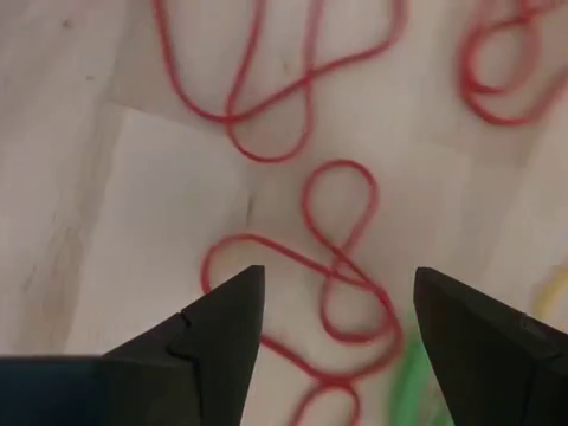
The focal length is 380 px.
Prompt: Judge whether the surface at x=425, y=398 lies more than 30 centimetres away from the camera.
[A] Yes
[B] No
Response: B

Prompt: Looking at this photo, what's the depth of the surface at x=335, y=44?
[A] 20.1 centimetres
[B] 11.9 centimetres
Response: B

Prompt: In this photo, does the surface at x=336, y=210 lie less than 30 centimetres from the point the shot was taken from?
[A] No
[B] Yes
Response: B

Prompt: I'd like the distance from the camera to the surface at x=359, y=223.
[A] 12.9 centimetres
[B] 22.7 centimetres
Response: A

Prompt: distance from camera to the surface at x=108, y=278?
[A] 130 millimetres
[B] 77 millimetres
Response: A

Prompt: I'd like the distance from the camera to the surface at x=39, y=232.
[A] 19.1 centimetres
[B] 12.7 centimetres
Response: B

